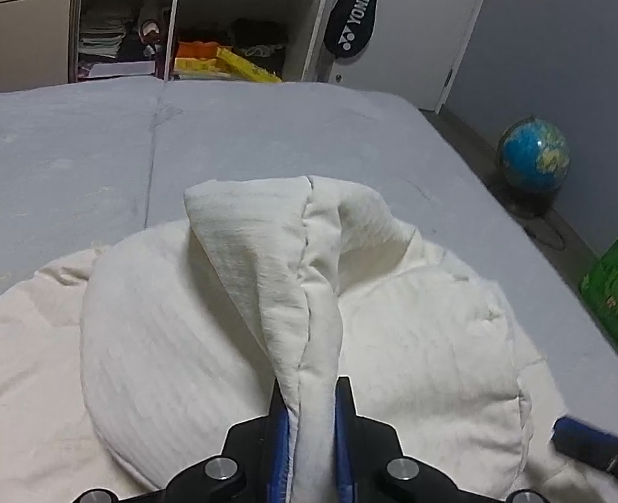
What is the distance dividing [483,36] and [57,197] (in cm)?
219.4

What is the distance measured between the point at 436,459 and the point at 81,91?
3.045 feet

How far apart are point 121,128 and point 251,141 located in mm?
235

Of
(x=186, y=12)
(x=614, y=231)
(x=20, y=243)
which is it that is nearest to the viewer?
(x=20, y=243)

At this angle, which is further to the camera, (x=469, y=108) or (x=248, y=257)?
(x=469, y=108)

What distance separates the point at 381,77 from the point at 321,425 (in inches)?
84.15

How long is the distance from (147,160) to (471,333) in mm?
557

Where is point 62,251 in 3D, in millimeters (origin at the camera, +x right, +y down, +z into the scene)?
(-281, -6, 406)

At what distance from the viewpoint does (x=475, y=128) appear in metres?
2.017

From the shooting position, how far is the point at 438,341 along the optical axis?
0.150m

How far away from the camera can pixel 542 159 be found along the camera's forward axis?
1.268 m

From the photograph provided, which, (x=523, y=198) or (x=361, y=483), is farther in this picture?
(x=523, y=198)

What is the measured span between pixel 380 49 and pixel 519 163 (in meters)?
0.967

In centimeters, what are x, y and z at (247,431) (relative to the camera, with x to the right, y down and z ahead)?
(-1.5, 4.3, 9.1)

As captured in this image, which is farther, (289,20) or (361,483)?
(289,20)

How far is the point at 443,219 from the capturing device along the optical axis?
625mm

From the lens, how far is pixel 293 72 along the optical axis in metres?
1.519

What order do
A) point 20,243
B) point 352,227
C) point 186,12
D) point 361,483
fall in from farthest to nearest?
point 186,12 → point 20,243 → point 352,227 → point 361,483

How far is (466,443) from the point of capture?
0.472 ft

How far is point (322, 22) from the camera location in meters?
1.284

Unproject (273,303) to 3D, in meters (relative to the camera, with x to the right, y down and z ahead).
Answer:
(-0.010, 0.015, 0.121)

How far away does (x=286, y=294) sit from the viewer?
0.122 m

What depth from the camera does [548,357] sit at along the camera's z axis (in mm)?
436
